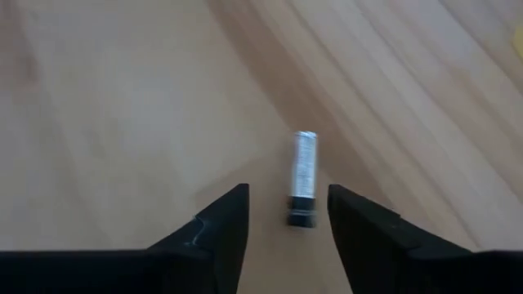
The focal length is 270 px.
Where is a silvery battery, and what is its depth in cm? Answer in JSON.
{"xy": [301, 189], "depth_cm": 13.8}
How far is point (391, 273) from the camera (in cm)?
6.3
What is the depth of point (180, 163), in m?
0.148
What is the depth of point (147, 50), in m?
0.167
